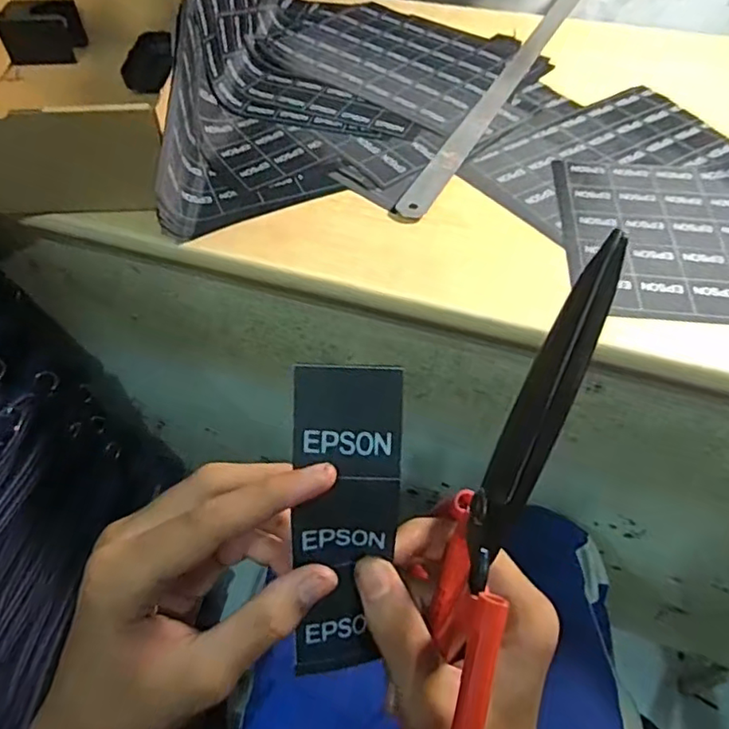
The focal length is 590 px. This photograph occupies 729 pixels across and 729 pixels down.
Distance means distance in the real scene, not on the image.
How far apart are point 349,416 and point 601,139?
0.54m

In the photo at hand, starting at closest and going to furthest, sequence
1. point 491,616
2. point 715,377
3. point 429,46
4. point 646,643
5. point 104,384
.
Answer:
1. point 491,616
2. point 715,377
3. point 429,46
4. point 104,384
5. point 646,643

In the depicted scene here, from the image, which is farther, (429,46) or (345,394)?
(429,46)

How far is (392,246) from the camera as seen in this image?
1.702ft

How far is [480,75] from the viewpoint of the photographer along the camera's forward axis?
697mm

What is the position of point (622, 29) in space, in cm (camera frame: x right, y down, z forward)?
(35.2, -46.0, 83.9)

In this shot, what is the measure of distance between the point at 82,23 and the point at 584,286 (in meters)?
0.80

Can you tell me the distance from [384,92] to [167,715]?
642 millimetres

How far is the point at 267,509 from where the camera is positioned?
19.8cm

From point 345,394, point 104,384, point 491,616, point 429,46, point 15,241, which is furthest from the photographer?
point 104,384

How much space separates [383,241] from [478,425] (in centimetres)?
22.0

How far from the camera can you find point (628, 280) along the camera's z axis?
1.617 ft

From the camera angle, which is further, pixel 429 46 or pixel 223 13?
pixel 429 46

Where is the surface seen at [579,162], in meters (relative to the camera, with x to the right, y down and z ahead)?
(0.210, -0.199, 0.597)

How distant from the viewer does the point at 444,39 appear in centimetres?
76.3

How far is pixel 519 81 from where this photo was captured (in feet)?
2.26

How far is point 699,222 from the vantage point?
1.773 feet

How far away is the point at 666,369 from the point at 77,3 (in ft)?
2.56

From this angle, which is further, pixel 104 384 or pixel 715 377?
pixel 104 384

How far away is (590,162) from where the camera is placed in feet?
1.95

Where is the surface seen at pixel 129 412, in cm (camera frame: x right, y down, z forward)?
(-35.0, 7.1, 85.5)

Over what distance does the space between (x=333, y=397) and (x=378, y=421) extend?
0.061 ft

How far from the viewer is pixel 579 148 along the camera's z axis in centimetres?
61.2
